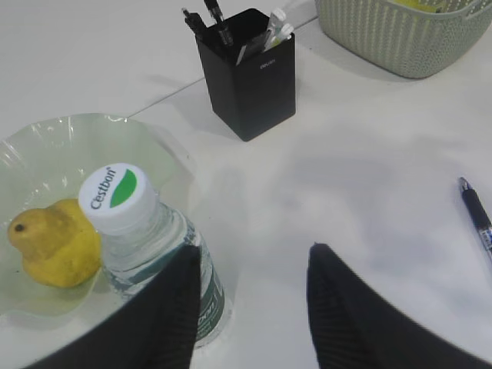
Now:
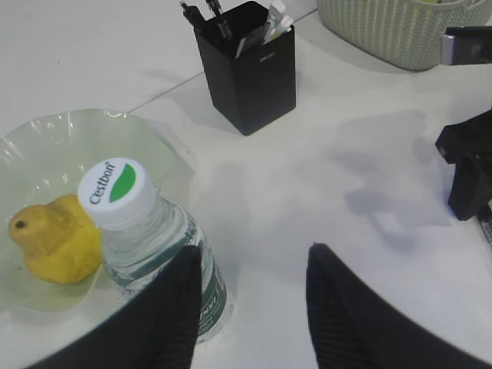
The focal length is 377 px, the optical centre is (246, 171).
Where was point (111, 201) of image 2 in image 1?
[111, 206]
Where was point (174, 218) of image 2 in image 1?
[173, 223]
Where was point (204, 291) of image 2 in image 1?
[202, 296]
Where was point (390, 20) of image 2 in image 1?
[389, 28]
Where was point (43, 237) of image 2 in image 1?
[42, 240]
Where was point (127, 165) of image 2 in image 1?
[128, 171]
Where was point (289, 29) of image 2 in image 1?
[289, 37]
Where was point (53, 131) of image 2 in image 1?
[53, 135]
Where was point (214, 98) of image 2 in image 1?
[214, 104]
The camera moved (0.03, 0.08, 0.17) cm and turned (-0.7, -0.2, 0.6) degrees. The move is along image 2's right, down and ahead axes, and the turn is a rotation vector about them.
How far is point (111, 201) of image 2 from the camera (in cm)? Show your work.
Same point in image 1: (111, 206)
Lens distortion: small
Corrected for the turn = (111, 206) rotated by (0.7, 0.2, -0.6) degrees = (113, 203)
Disparity in x = 113 - 111 = 2 px, too small to triangulate
Depth ≈ 16.8 cm
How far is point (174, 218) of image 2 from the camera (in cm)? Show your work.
Same point in image 1: (173, 223)
Lens distortion: small
Corrected for the turn = (173, 223) rotated by (0.7, 0.2, -0.6) degrees = (175, 219)
Disparity in x = 175 - 174 = 1 px, too small to triangulate
Depth ≈ 20.6 cm
